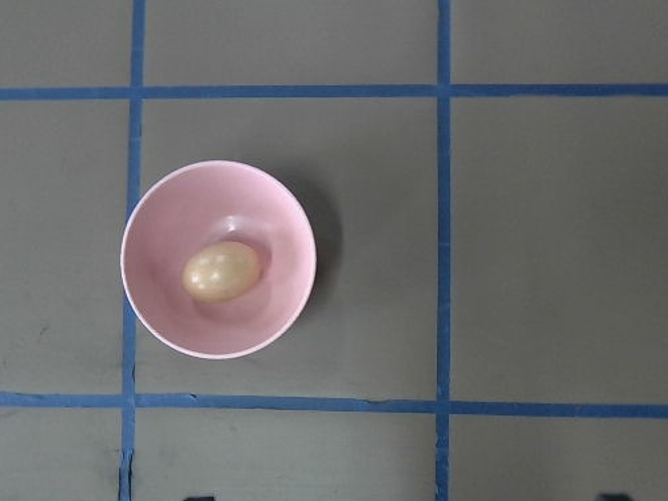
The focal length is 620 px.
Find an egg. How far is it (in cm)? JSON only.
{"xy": [223, 269], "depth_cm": 45.4}
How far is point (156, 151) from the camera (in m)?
0.483
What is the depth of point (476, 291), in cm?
46.4
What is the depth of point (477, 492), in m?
0.458
